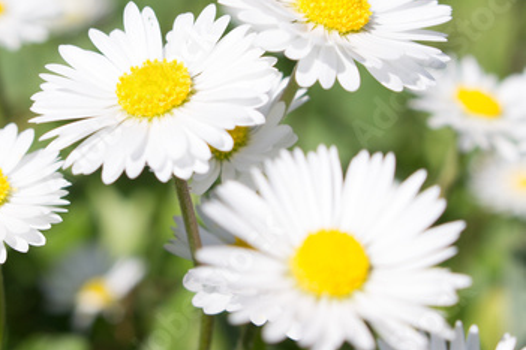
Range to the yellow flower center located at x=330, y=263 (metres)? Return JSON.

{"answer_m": 0.126}

